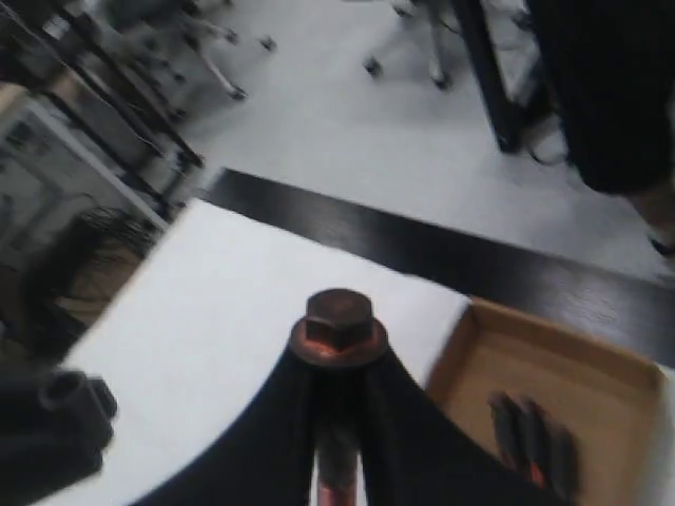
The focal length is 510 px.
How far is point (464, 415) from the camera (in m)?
0.467
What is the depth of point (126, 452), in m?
0.614
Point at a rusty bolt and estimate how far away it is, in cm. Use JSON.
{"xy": [339, 318], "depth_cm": 9.6}
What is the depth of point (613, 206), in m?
1.364
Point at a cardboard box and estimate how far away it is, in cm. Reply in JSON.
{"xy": [598, 389], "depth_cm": 43.3}
